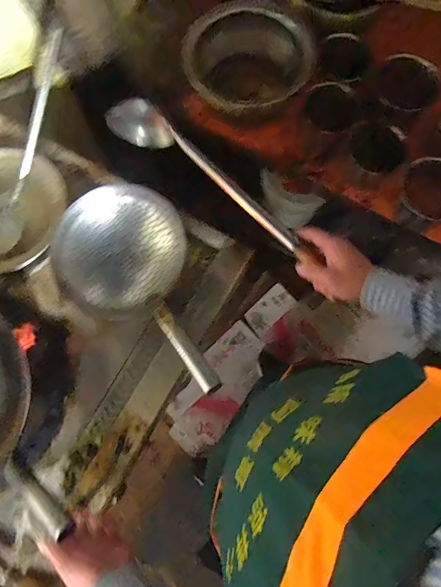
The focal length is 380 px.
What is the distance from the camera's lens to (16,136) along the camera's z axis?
3.227 ft

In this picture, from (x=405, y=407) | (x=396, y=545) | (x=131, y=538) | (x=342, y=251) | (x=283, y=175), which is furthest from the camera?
(x=131, y=538)

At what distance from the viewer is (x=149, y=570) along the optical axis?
1346mm

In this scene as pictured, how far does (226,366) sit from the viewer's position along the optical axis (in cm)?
154.5

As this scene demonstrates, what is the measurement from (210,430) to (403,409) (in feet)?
4.297

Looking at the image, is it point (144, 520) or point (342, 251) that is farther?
point (144, 520)

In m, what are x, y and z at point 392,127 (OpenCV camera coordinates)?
(0.393, -0.378, 0.870)

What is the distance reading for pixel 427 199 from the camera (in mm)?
869

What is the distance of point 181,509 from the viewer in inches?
56.78

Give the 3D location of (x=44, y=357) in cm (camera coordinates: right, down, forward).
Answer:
(-38.1, 13.8, 82.6)

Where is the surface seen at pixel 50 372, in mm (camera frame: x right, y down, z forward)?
(-370, 171, 828)

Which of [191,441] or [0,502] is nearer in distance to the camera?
[0,502]

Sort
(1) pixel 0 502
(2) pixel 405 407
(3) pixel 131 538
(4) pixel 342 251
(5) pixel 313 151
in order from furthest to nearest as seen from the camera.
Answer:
(3) pixel 131 538 → (5) pixel 313 151 → (1) pixel 0 502 → (4) pixel 342 251 → (2) pixel 405 407

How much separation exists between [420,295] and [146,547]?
1.376m

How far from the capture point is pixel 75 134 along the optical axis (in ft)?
4.406

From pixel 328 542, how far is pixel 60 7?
139.7 centimetres

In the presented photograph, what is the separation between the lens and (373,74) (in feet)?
3.172

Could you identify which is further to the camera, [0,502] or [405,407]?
[0,502]

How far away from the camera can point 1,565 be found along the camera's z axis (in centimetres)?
72.9

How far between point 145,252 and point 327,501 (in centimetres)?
71.6

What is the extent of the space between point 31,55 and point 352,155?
2.944 feet

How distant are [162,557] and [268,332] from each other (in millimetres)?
919

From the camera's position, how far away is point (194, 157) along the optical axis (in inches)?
25.36
